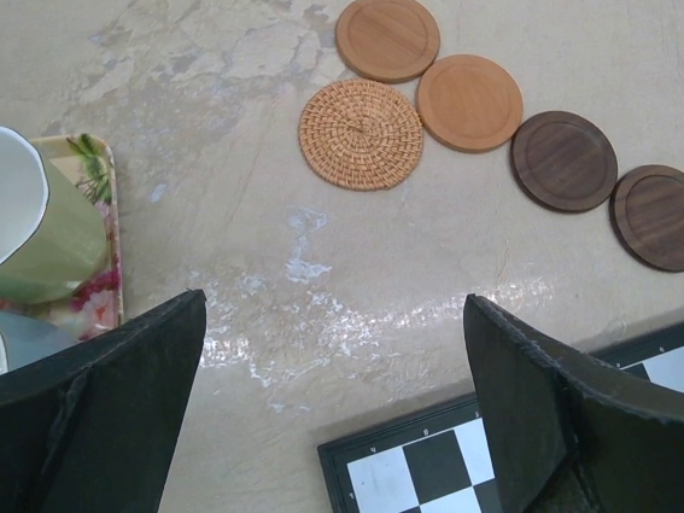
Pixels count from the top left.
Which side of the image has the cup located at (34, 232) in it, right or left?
Left.
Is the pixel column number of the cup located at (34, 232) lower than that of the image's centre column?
Yes.
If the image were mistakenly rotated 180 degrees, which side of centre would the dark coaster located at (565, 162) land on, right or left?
Left.
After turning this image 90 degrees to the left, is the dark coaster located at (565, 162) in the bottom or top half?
Top.
